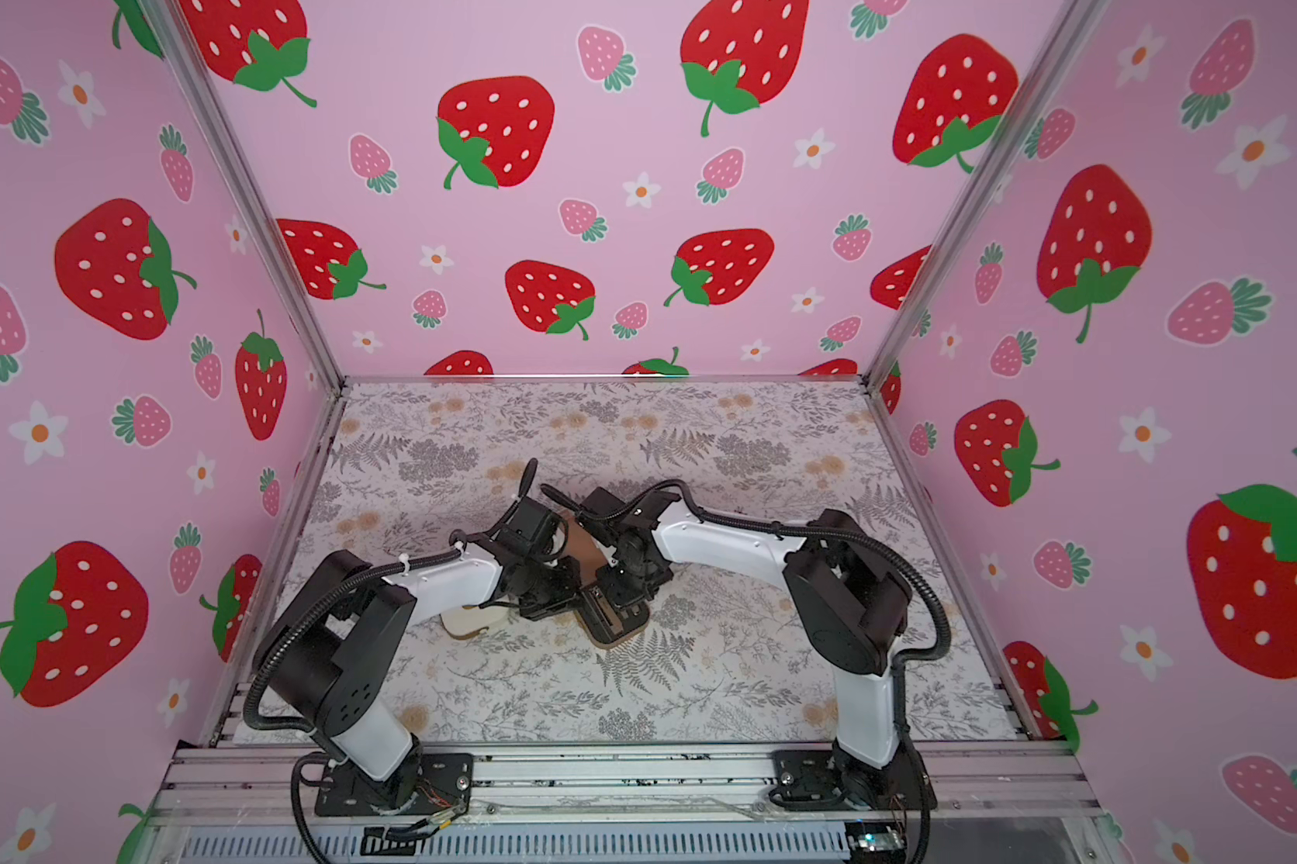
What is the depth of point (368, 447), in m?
1.12
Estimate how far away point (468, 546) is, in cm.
66.9
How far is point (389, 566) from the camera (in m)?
0.52
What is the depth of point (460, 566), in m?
0.61
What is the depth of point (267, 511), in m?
1.01
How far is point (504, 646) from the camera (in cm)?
87.1
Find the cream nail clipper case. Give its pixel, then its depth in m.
(464, 621), 0.874 m
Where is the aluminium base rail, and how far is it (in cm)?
(207, 789), 76.1 cm
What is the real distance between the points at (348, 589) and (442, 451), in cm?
60.7
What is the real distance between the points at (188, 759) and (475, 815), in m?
0.41
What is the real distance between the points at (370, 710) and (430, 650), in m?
0.34
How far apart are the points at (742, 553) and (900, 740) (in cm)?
31.3
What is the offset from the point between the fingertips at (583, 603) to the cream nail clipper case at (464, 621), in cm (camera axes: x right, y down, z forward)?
-18.5, 2.0, -2.4
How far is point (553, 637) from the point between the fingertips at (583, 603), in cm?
7.0
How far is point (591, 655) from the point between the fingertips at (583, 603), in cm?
7.8
